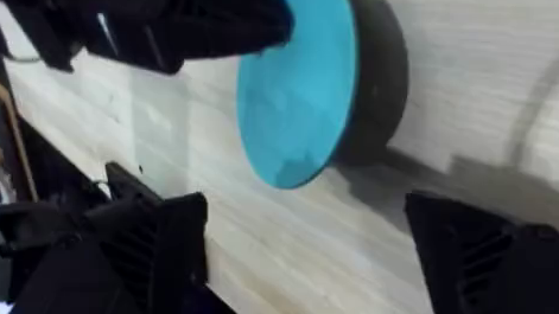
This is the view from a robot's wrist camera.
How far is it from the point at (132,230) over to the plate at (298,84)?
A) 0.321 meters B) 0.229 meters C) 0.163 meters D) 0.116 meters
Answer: D) 0.116 meters
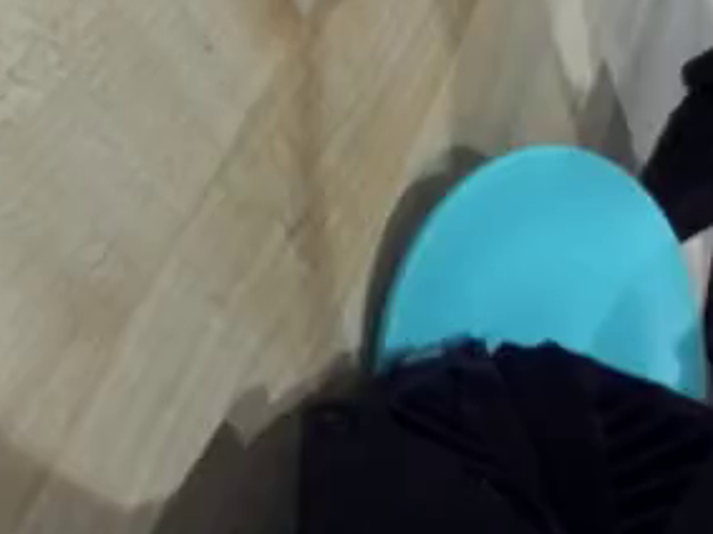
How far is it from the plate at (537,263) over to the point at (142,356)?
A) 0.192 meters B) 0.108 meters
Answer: B) 0.108 meters
